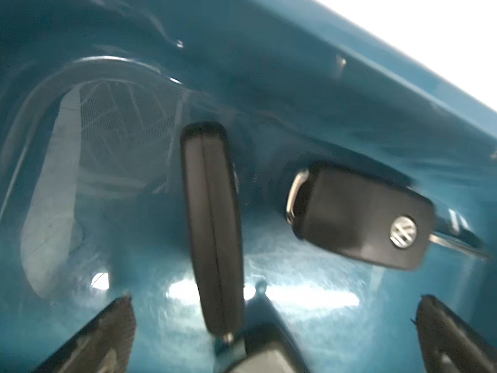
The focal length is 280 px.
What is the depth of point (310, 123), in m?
0.111
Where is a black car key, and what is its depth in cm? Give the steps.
Position in the image: (213, 227)
Opposite edges: (188, 232), (240, 227)
Apparent size = √((240 - 188)² + (232 - 227)²) = 52 px
True size ≈ 1.5 cm
Distance = focal length × true size / apparent size = 280 × 1.5 / 52 = 8.1 cm
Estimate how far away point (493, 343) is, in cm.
13.5
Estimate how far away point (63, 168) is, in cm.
9.8
